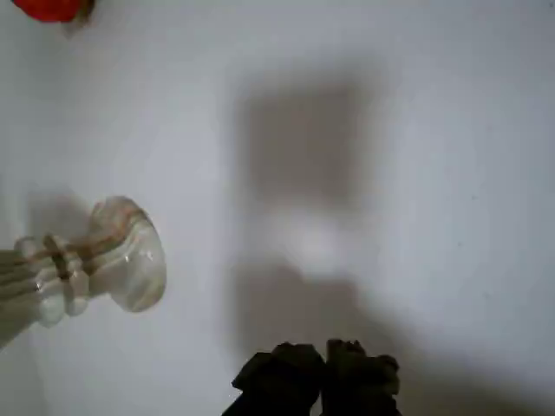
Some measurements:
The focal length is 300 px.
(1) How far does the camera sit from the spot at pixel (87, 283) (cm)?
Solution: 13.3
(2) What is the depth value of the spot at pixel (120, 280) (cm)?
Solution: 14.7
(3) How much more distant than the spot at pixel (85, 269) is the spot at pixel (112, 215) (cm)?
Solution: 2.2
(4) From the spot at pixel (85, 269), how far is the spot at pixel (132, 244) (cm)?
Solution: 2.2
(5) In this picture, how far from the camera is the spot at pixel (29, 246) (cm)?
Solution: 12.8
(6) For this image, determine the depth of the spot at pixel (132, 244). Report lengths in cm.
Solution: 14.6
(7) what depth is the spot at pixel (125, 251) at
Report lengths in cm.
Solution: 14.5
